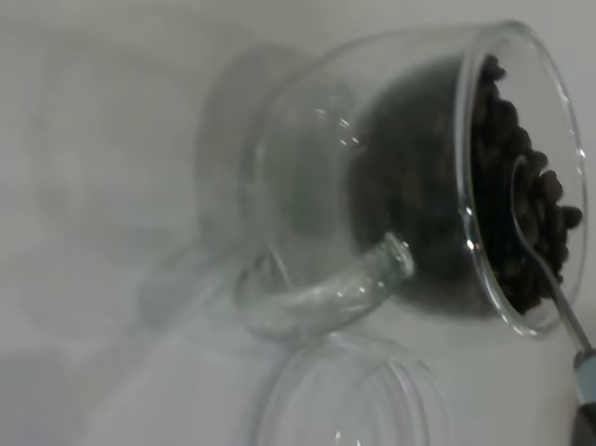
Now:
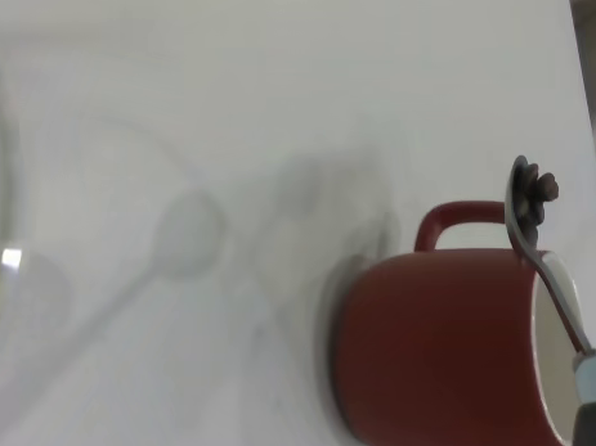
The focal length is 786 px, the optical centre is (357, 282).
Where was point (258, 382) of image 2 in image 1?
[542, 442]
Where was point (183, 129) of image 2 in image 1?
hidden
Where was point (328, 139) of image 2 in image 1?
out of view
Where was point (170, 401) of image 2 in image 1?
[502, 428]
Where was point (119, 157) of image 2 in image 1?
hidden
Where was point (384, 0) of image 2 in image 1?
out of view
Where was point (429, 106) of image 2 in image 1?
out of view
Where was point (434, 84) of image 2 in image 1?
out of view
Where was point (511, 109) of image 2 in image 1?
out of view
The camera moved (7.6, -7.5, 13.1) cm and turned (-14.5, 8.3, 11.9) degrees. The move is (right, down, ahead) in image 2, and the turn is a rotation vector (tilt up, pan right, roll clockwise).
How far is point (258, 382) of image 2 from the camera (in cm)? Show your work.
Same point in image 1: (542, 442)
Lens distortion: small
Without the rotation = (542, 442) rotated by (14.5, -8.3, -11.9) degrees = (431, 212)
Parallax in x = 431 - 258 = 173 px
Pixels from centre = 431 - 357 = 74 px
Depth = (focal length · move right - pixels from centre · move ahead) / parallax = (786 · 7.6 - 74 · 13.1) / 173 = (5973.6 - 969.4) / 173 = 5004.2 / 173 = 28.9 cm
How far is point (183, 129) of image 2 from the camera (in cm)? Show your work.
Same point in image 1: hidden, so can't triangulate
Depth ≈ 27.2 cm
